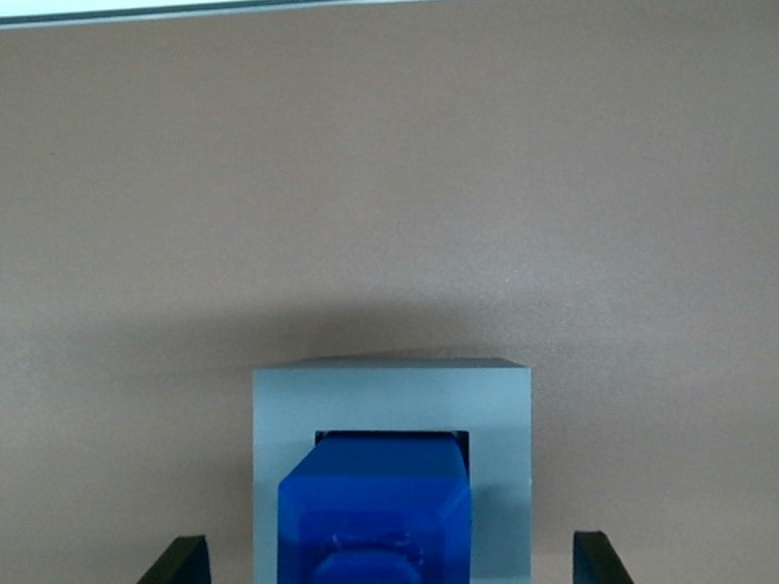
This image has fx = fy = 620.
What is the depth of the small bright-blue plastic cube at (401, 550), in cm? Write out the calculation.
Actual size ≈ 4.3 cm
Opposite edges: (279, 548), (470, 552)
Size in pixels = √((470 - 279)² + (552 - 548)²) = 191 px
Distance from the camera = focal length · actual size / size in pixels = 620 · 4.3 / 191 = 14.0 cm
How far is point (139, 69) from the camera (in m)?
0.283
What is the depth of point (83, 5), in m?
0.290
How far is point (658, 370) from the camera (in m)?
0.279
